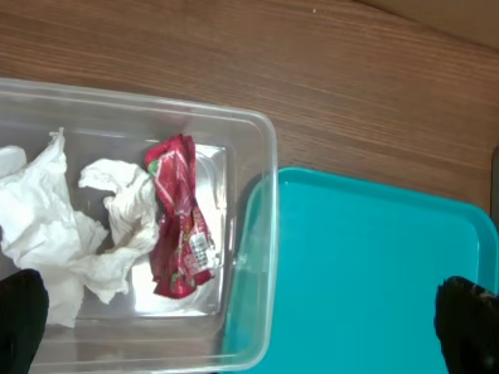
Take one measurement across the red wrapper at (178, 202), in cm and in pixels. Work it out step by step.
Physical size: about 13.3 cm
Endpoints: (175, 136), (183, 296)
Apparent size = sqrt((183 - 175)^2 + (296 - 136)^2) = 160 px
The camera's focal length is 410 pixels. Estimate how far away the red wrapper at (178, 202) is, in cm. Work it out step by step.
Distance = focal length * physical size / apparent size = 410 * 13.3 / 160 = 34.1 cm
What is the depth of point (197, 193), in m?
0.388
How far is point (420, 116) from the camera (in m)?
0.485
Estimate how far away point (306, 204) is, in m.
0.423
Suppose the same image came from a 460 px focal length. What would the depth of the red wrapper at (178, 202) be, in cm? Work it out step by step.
Distance = focal length * physical size / apparent size = 460 * 13.3 / 160 = 38.2 cm
